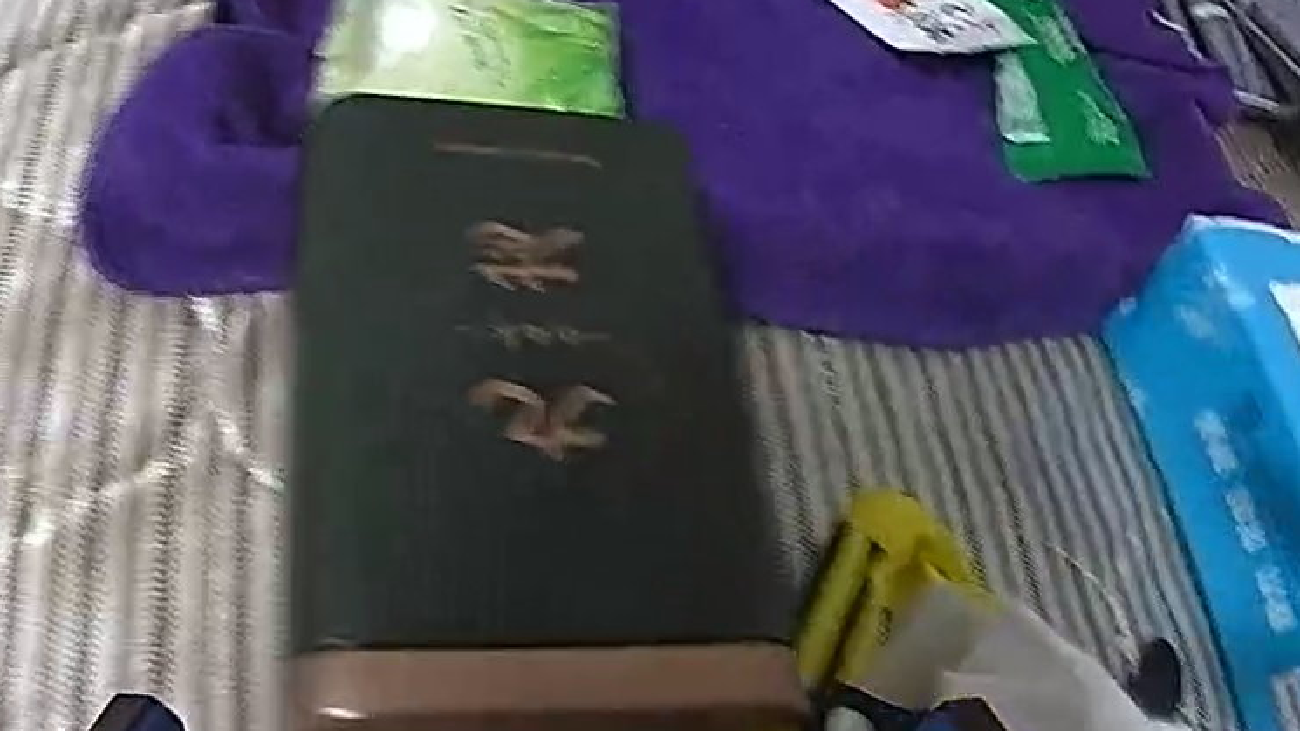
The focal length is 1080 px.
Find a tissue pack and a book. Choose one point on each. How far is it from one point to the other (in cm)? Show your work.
Tissue pack: at (1269, 382), depth ≈ 23.5 cm
Book: at (533, 571), depth ≈ 15.5 cm
Offset in the image plane ≈ 19.3 cm
Depth offset = 23.5 − 15.5 = 8.0 cm
Total distance = √(offset in the image plane² + depth offset²) = √(19.3² + 8.0²) = 20.9 cm
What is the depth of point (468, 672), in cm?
14.6
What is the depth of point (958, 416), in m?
0.274
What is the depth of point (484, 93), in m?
0.246
